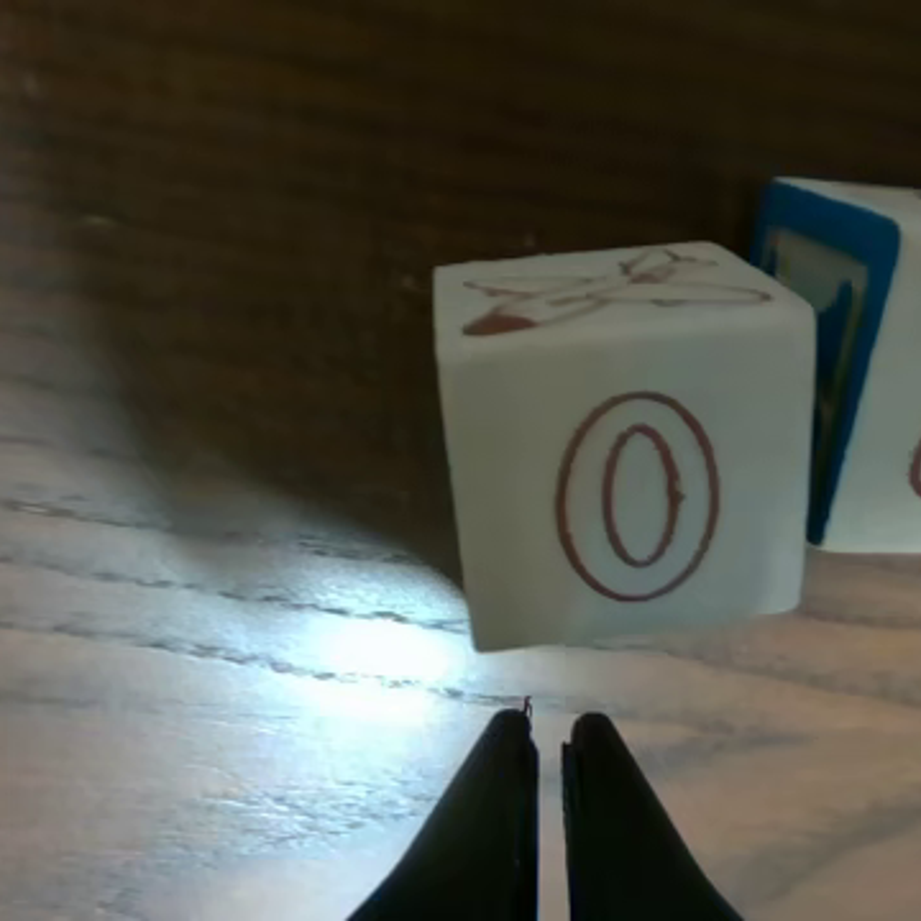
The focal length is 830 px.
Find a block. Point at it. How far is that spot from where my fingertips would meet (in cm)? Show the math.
Where the fingertips would meet: pixel (543, 756), depth ≈ 9.5 cm
Block: pixel (628, 354), depth ≈ 6.1 cm
Ahead = object depth - fingertip depth = 6.1 - 9.5 = -3.4 cm
Right of the fingertips ≈ 0.7 cm
Down from the fingertips ≈ -4.2 cm
Total distance = sqrt(ahead^2 + right^2 + down^2) = sqrt((-3.4)^2 + 0.7^2 + (-4.2)^2) = 5.4 cm
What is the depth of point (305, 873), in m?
0.123
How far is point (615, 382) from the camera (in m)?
0.062
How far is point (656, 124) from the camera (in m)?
0.086
